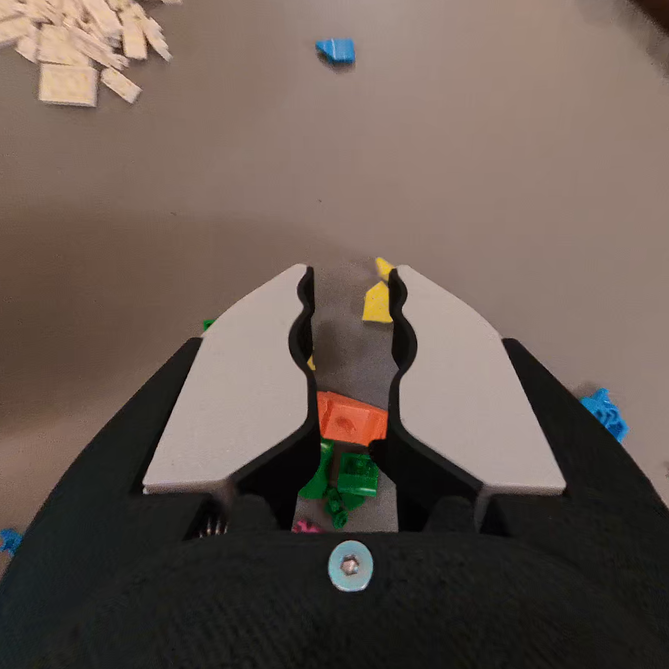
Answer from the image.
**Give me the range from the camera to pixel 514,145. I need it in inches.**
Depth: 6in.

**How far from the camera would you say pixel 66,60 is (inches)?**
It's about 7in away.

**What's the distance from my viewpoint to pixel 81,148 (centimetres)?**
I'd estimate 18cm.

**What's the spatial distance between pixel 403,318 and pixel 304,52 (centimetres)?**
Close to 13cm.

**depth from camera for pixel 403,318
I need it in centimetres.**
Roughly 10cm.

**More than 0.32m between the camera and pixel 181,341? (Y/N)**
N.

